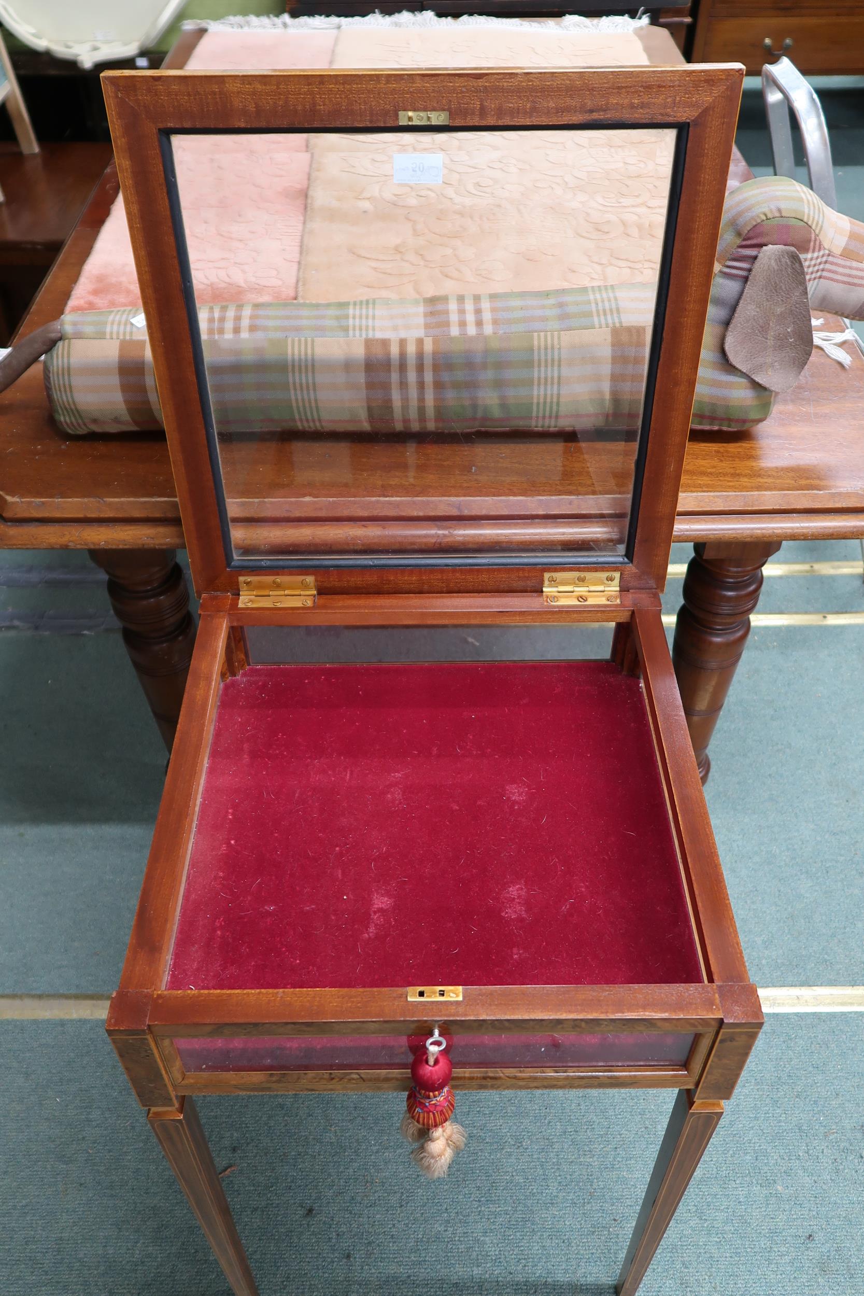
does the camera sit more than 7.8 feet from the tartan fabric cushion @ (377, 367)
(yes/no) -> no
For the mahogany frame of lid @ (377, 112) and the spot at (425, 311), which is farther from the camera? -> the spot at (425, 311)
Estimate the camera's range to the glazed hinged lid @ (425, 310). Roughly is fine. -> roughly 4 feet
